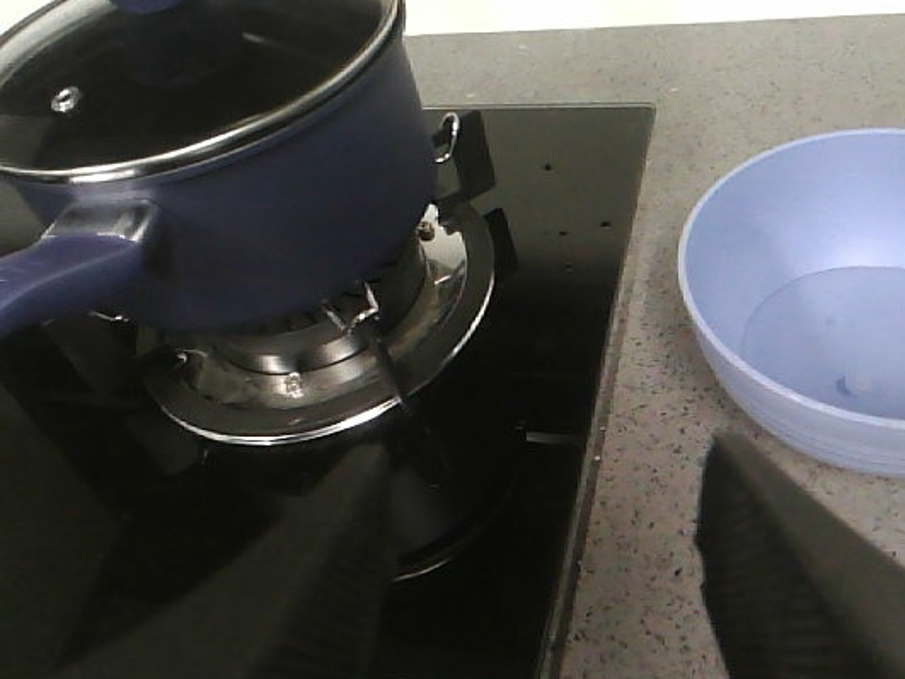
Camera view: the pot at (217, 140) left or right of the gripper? left
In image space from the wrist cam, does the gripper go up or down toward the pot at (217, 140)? up
